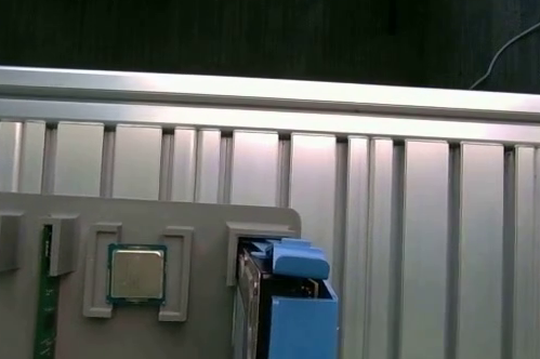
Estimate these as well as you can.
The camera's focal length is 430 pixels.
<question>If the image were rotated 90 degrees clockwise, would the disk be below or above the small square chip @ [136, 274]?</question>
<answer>below</answer>
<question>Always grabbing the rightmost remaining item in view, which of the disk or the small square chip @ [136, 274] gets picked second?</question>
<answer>the small square chip</answer>
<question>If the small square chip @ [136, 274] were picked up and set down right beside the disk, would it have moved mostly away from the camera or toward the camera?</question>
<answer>toward the camera</answer>
